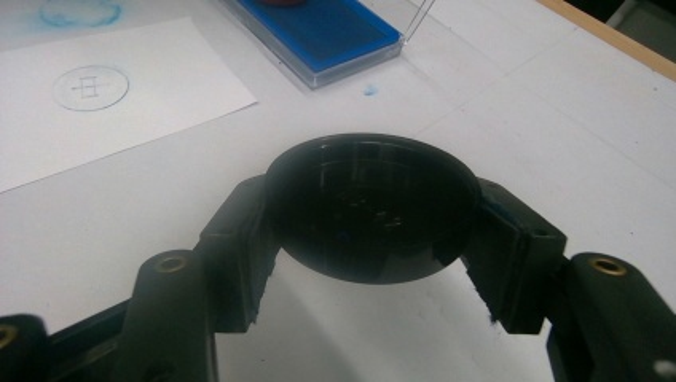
Pixel <165, 19> or pixel <397, 304>, farther from camera?
Answer:
Pixel <165, 19> is the farther one.
Pixel <622, 279> or pixel <603, 80>, farther from camera?
Answer:
Pixel <603, 80> is the farther one.
Pixel <399, 58> or pixel <80, 311>, farther from camera?
Answer:
Pixel <399, 58> is the farther one.
What distance is pixel <70, 27> from the camera at? A rough figure will do.
Answer:
Roughly 23 cm.
Could you work out the distance between pixel <70, 27> and pixel <397, 304>? A rough figure will do.
Answer:
I'd say 27 cm.
